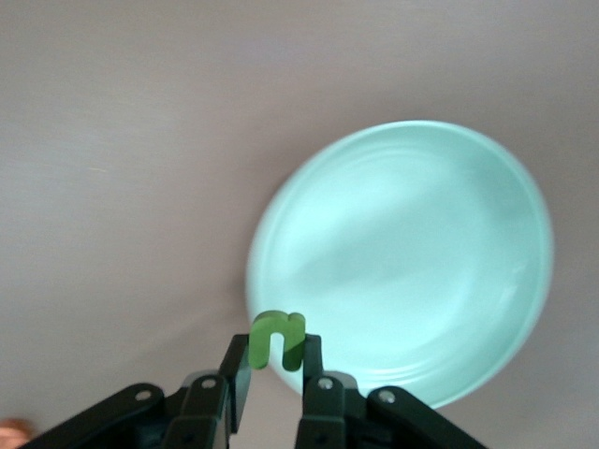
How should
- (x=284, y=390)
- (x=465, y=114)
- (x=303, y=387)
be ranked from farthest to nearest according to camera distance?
(x=284, y=390), (x=465, y=114), (x=303, y=387)

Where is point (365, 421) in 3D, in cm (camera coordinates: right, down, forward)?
(1.9, 5.8, 10.6)

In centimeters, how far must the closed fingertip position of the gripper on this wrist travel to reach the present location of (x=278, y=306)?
7.0

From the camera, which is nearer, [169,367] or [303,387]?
[303,387]

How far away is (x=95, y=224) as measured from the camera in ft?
0.734

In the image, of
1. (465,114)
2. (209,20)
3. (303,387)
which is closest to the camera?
(303,387)

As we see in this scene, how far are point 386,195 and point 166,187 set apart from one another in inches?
5.48

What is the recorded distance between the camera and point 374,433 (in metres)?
0.104

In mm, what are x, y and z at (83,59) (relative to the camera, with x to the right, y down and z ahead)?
(-124, -95, 205)

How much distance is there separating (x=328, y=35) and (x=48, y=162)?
18.4 cm

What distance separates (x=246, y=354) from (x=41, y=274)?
0.162 metres

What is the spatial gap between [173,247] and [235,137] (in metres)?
0.081

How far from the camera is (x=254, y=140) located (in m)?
0.225

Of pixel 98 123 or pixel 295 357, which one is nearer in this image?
pixel 295 357

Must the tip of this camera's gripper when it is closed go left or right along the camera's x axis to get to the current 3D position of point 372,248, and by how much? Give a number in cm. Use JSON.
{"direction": "right", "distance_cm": 5.8}

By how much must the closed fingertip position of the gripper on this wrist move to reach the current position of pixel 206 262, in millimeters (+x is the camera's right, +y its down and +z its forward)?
(-51, -36, 73)

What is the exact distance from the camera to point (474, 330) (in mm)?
263

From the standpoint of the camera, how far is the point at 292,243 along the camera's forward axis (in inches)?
9.04

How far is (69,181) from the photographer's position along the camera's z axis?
0.217 m

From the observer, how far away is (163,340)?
0.243 metres

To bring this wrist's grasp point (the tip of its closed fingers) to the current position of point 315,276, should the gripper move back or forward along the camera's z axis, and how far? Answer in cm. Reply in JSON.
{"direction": "forward", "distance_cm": 7.5}

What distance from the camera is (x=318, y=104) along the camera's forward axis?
0.225 m

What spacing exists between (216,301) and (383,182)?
13.5 cm

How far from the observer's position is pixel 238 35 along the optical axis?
0.695ft

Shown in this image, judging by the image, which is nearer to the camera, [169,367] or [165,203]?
[165,203]

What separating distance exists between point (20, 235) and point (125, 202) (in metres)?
0.067

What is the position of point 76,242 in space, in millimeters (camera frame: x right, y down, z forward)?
(-141, 10, 224)
